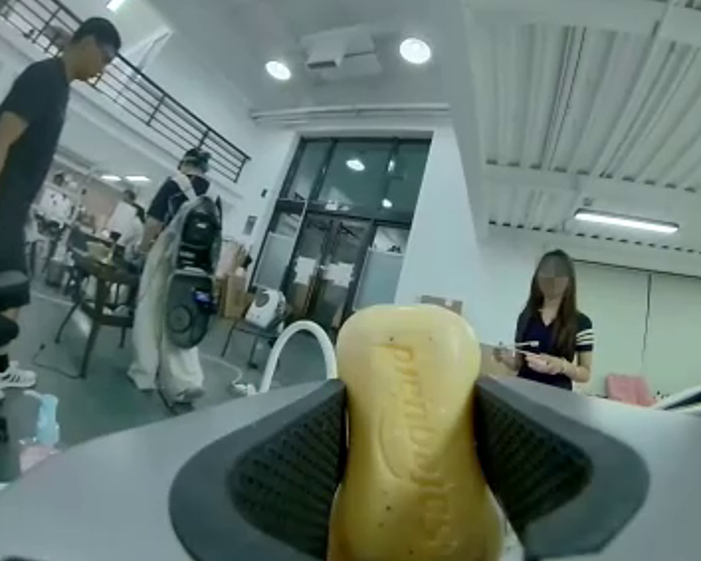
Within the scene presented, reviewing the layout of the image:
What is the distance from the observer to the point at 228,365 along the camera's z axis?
2827 mm

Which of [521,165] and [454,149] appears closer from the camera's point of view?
[521,165]

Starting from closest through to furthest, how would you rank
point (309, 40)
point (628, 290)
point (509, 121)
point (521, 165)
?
point (509, 121), point (521, 165), point (628, 290), point (309, 40)

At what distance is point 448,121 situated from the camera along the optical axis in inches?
197.36

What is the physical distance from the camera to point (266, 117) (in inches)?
271.12

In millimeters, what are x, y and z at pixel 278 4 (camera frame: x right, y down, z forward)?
(-1621, -5076, 4288)

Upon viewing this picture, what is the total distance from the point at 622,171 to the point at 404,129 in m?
4.260

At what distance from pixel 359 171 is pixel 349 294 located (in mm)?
2668

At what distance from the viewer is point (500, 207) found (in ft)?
12.319

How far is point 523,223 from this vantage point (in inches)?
157.67

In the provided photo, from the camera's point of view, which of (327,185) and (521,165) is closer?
(521,165)

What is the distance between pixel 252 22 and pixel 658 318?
9267 millimetres

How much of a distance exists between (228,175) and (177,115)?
1.877m

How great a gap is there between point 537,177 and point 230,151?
680.2 centimetres

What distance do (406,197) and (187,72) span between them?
5462 millimetres

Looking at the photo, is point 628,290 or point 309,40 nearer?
point 628,290

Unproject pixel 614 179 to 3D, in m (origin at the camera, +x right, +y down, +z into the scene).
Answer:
(2.613, -0.951, 2.146)

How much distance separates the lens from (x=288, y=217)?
22.402ft

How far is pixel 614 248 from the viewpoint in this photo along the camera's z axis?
3.533m

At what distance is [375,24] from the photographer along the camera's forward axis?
165.99 inches

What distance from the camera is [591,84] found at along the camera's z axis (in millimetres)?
1314

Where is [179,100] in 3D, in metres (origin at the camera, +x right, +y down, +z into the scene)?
(-3.764, -3.605, 5.353)

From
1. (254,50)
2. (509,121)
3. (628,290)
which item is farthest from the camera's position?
(254,50)
